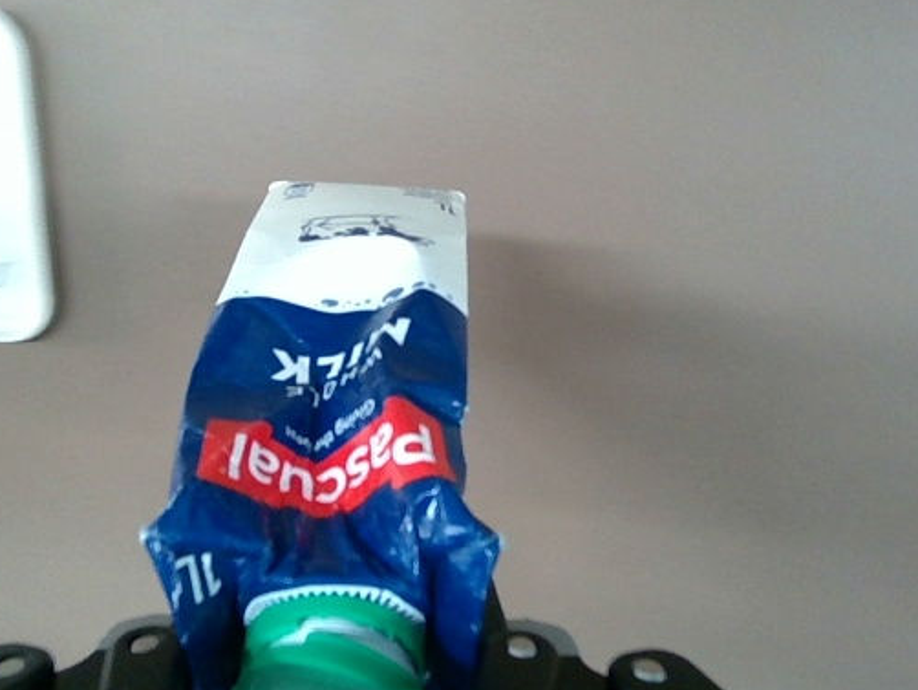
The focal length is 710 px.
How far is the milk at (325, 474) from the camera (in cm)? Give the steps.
Physical size ≈ 4.6 cm
Edge pixels: (172, 474), (465, 474)
Size in the image = 465 - 172 = 293 px
Distance = focal length * physical size / size in the image = 710 * 4.6 / 293 = 11.1 cm
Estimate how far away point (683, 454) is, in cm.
45.4
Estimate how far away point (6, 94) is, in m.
0.46
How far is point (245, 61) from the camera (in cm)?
43.2
